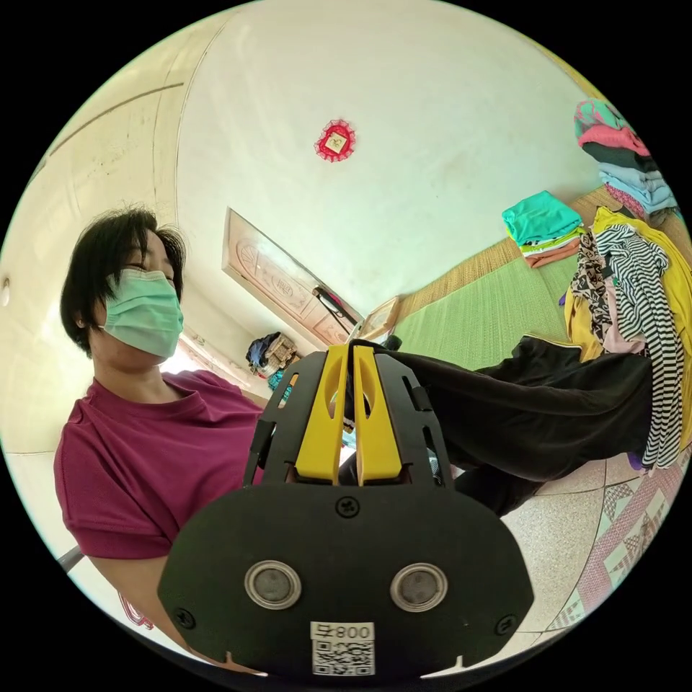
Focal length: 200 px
what is distance of the point at column 294, row 210 to the camera
Tell me briefly.
Answer: Estimated at 1.25 m.
If you measured straight from the point at column 419, row 321 to the point at column 428, row 290 with a ruler, what would you get? Tell me briefly.
Answer: Just about 0.29 m.
What's the depth of the point at column 402, row 331 in this frame? Tell me briefly.
Answer: Maybe 1.17 m.
